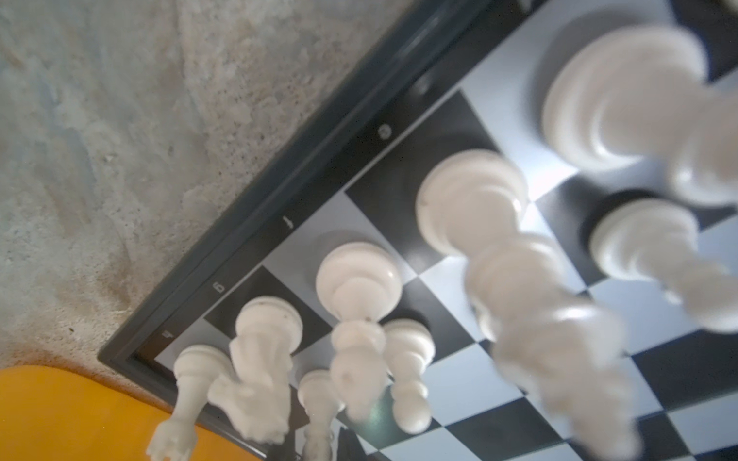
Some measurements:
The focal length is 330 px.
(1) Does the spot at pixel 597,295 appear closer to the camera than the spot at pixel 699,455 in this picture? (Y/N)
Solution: Y
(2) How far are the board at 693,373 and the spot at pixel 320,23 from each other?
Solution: 0.126 metres
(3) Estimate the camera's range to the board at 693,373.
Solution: 0.099 metres
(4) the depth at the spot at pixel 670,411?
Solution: 0.107 metres
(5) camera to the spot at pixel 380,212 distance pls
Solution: 0.073 metres
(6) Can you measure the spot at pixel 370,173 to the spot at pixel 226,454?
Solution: 0.146 metres
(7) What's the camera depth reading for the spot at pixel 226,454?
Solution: 0.137 metres
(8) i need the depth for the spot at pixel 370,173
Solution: 0.069 metres
